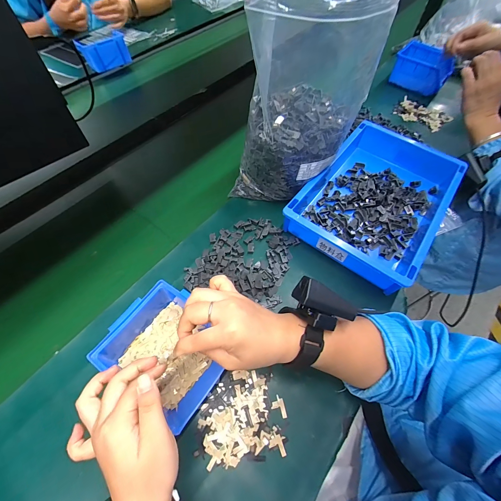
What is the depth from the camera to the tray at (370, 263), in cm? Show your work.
Opposite edges: (406, 137), (345, 267)
Actual span across the line of sight ≈ 26.5 cm
Span in the image = √((406 − 345)² + (267 − 137)²) = 144 px
Focal length ≈ 250 px
Distance from the camera = focal length × actual span ÷ span in the image = 250 × 26.5 ÷ 144 = 46.0 cm
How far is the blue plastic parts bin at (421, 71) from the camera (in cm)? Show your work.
Opposite edges: (396, 54), (451, 74)
Actual span across the line of sight ≈ 16.2 cm
Span in the image = √((451 − 396)² + (74 − 54)²) = 59 px
Distance from the camera = focal length × actual span ÷ span in the image = 250 × 16.2 ÷ 59 = 68.6 cm
